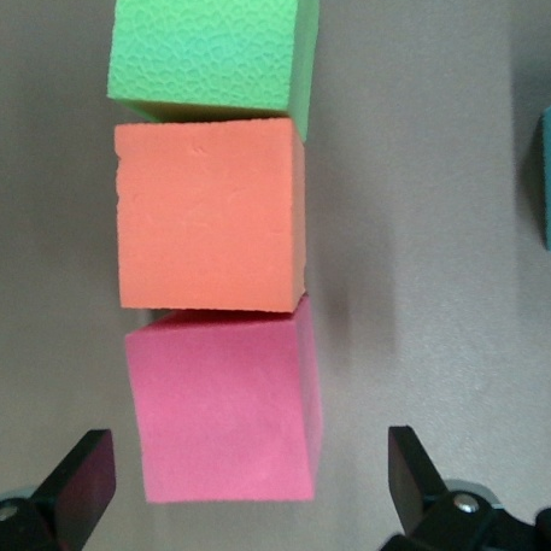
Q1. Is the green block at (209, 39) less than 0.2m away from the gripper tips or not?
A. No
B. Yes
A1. B

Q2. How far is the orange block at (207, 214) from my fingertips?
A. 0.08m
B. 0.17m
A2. A

